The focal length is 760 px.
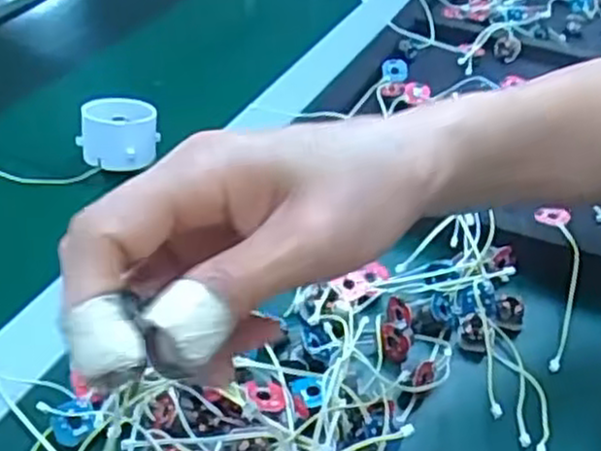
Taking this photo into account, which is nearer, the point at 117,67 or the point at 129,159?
the point at 129,159

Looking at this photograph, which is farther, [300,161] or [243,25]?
[243,25]

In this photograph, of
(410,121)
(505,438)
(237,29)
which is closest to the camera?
(410,121)

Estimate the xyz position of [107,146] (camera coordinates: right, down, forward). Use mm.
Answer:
(-130, -53, 511)

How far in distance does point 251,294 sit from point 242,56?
142.5 centimetres

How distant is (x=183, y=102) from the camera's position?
1.57 metres

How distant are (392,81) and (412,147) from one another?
38.0 cm

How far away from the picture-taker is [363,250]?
0.22 meters

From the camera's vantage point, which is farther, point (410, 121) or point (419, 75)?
point (419, 75)

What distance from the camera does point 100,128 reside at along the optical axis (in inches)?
19.95

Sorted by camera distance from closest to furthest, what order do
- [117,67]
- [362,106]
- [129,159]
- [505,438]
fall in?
[505,438] < [129,159] < [362,106] < [117,67]

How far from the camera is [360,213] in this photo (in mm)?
216

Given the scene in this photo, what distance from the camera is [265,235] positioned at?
21.6 cm

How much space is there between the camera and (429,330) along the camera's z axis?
412 mm

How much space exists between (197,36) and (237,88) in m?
0.28

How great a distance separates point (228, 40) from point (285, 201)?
1.36 meters

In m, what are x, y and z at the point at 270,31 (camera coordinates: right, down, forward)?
(-0.062, -0.399, 1.561)

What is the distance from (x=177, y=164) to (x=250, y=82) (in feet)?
4.90

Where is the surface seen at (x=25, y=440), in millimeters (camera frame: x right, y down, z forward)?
(-127, 100, 352)

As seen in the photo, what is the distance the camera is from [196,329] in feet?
0.67

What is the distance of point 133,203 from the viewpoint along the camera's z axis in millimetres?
200

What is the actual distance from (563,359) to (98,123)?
1.068 ft

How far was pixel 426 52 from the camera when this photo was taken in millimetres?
644
